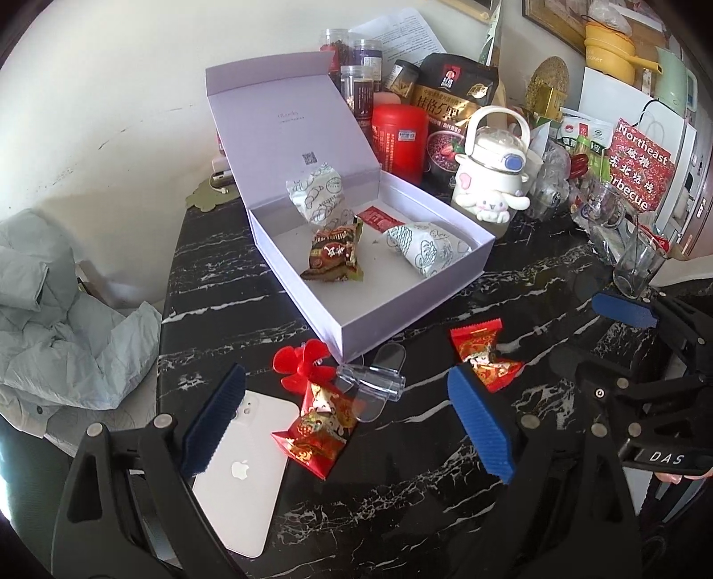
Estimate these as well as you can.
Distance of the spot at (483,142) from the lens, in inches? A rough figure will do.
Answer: I'd say 11 in.
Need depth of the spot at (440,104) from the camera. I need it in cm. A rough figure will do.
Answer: Roughly 41 cm from the viewpoint.
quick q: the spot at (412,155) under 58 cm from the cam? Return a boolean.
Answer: true
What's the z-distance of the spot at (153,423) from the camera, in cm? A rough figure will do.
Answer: Roughly 6 cm.
